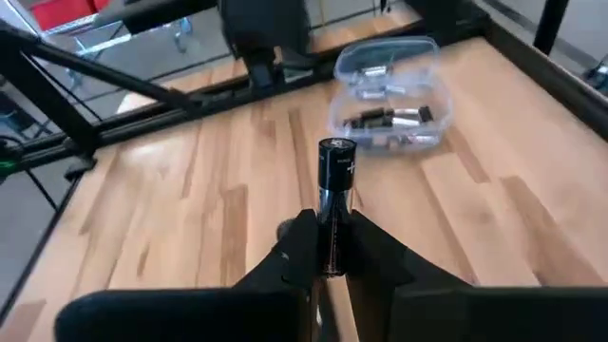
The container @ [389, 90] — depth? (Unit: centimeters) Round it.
46 cm.
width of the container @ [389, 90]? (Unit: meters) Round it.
0.16 m.
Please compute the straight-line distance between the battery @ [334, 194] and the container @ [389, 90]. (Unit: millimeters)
403 mm.
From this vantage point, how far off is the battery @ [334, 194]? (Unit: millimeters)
96 mm.
